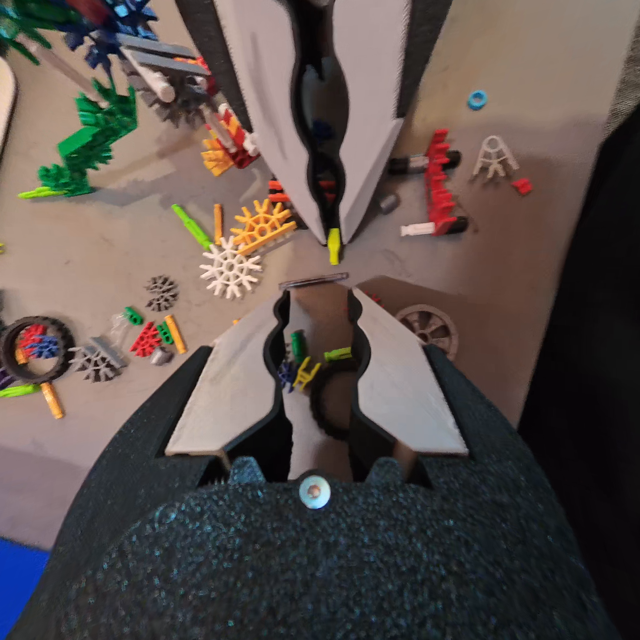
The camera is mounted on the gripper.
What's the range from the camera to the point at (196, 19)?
0.092 m.

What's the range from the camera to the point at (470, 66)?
0.157 m.

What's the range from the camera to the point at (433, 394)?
0.076 m.

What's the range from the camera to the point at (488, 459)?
0.060 m.

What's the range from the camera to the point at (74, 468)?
0.173 m.

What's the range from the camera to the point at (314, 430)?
0.157 m.

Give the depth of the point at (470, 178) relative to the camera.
0.154 m.

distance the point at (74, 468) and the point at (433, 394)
0.226 m.

